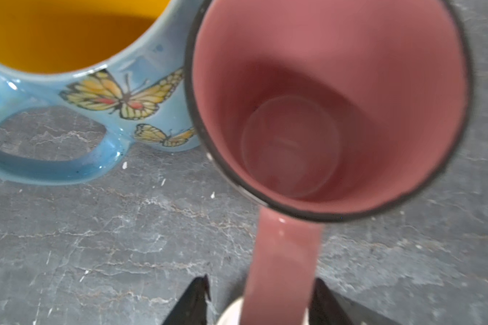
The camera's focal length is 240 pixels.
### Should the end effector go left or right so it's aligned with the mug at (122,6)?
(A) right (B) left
(B)

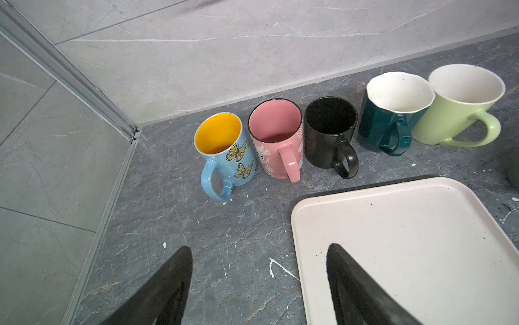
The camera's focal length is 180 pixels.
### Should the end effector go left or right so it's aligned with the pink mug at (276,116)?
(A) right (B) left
(A)

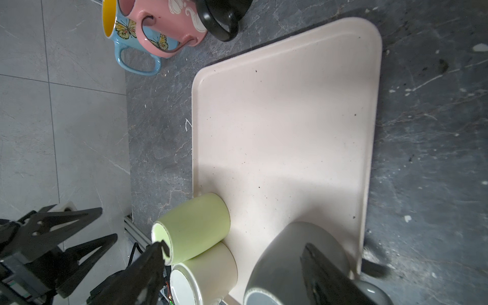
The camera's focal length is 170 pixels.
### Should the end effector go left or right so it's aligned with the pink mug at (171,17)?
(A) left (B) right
(A)

